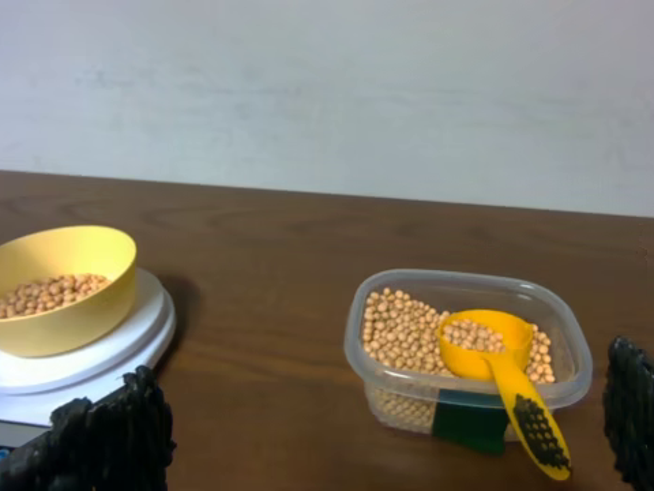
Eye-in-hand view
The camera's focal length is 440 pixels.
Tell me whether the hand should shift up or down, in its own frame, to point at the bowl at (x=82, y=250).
down
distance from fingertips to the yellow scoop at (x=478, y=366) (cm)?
about 20.5cm
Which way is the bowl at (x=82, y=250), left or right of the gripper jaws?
left
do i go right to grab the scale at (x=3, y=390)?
no
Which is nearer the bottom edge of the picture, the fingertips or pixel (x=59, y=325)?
the fingertips
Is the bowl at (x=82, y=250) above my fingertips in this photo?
yes
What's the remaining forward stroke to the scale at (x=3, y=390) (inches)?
about 6.0in
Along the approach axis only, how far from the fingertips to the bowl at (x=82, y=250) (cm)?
about 26.1cm
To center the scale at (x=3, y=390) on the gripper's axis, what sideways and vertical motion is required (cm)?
left by 24.8cm; down by 14.1cm
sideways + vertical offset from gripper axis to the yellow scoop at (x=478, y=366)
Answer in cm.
right by 6.8cm; down by 11.8cm
